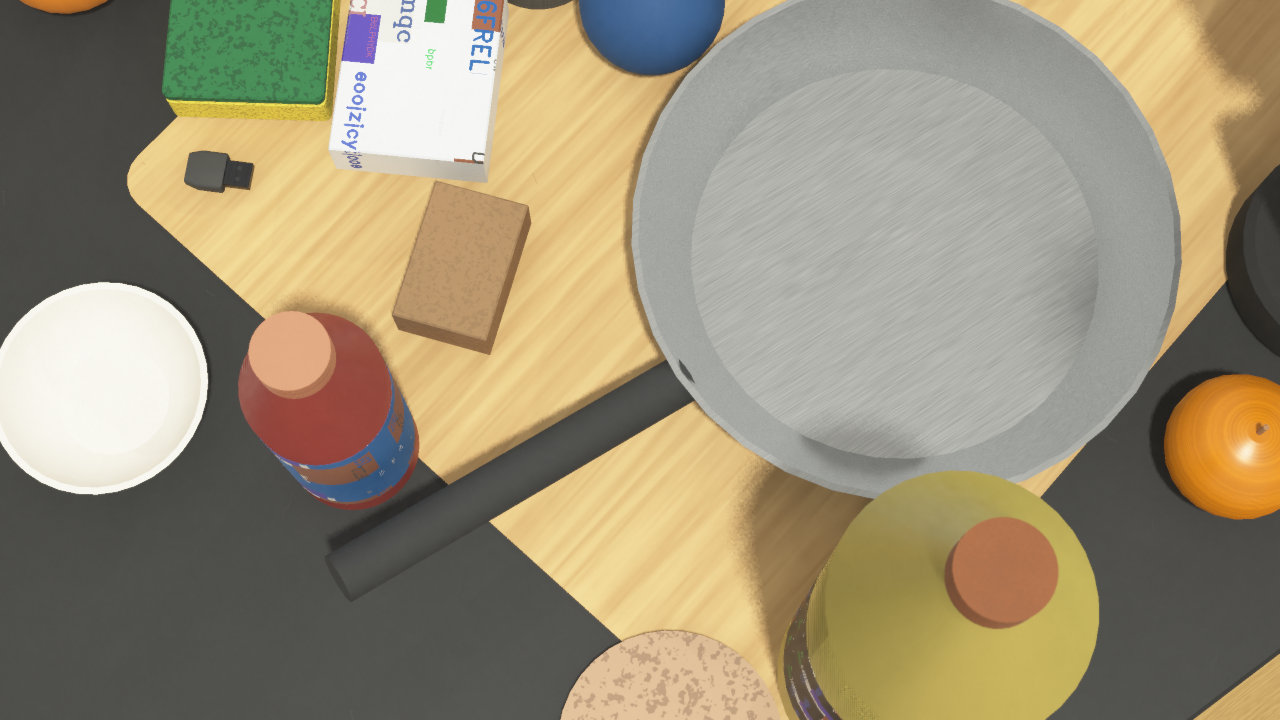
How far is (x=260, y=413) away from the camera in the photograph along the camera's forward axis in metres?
0.756

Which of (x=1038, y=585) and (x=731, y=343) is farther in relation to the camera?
(x=731, y=343)

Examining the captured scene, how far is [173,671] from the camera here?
0.863 meters

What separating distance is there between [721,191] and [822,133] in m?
0.055

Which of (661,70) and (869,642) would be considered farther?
(661,70)

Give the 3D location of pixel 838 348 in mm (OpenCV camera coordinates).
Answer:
(89, -5, 894)

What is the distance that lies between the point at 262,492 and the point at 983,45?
385mm

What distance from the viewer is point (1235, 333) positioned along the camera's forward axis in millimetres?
901

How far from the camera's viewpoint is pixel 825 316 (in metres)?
0.897

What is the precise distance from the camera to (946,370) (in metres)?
0.891

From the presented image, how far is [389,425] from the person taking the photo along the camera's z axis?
2.612 feet

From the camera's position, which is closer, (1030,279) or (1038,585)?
(1038,585)

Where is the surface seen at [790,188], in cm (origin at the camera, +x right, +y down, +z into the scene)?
(6.9, -7.9, 91.2)

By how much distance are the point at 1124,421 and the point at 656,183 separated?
0.774ft

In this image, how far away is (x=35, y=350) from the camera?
881 mm

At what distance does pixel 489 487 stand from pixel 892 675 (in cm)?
25.3

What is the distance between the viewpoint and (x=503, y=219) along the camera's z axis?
2.903 feet

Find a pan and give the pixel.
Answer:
(872, 261)
